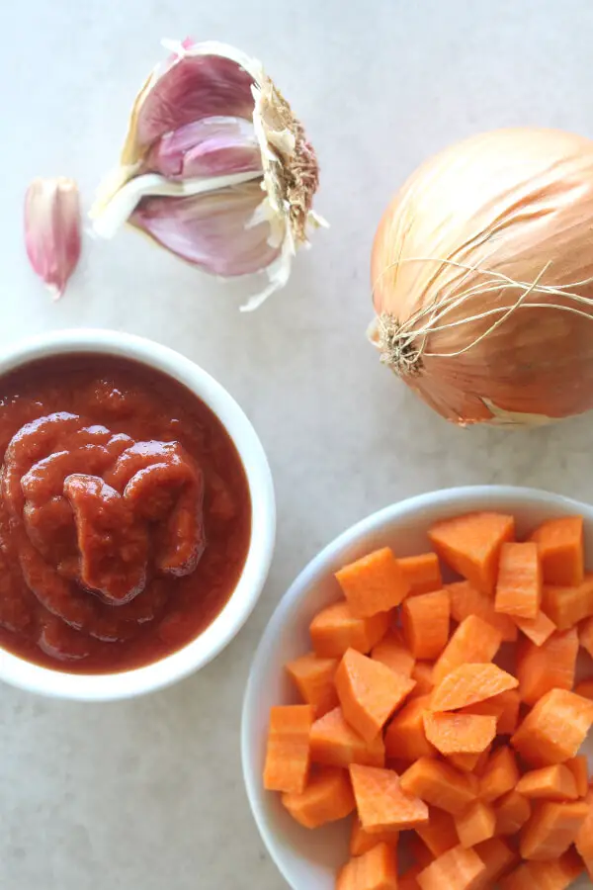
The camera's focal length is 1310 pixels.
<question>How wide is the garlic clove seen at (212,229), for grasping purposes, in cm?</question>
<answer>Approx. 1.6 centimetres.</answer>
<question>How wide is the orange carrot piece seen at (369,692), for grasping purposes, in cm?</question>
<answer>Approx. 1.5 centimetres.</answer>
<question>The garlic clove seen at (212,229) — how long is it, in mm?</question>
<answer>Approx. 30 millimetres.</answer>
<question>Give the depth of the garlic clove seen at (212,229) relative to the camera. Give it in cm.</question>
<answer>Approx. 26.4 centimetres.</answer>
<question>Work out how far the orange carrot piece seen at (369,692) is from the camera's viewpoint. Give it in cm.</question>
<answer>Approx. 25.7 centimetres.</answer>
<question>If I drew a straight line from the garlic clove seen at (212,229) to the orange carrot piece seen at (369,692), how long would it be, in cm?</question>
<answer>Approx. 9.7 centimetres.</answer>
